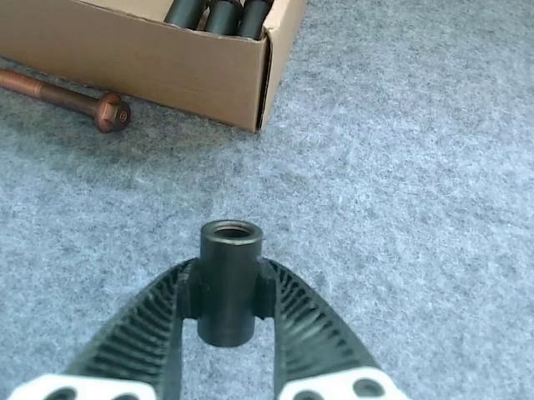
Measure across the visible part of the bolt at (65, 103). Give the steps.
Real span ≈ 6.1 cm
Opposite edges: (19, 93), (129, 117)
Span in pixels = √((129 − 19)² + (117 − 93)²) = 113 px
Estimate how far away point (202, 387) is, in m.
0.151
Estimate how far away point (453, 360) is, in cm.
16.5
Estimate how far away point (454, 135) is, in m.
0.219
